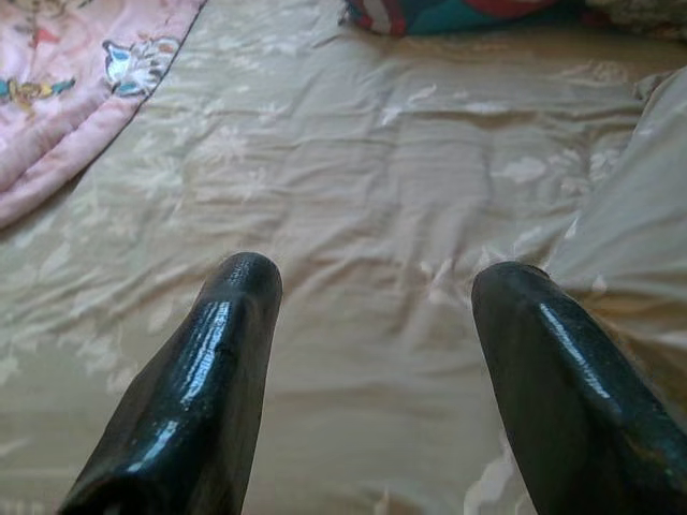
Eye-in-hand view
closer: the spot at (682,323) or the spot at (114,195)	The spot at (682,323)
distance from camera to the spot at (271,101)	70.2 centimetres
deeper object, the spot at (93,75) vs the spot at (410,407)	The spot at (93,75)
depth of the spot at (478,120)	66.6 centimetres
the spot at (544,157) depth from viewpoint	60.8 centimetres
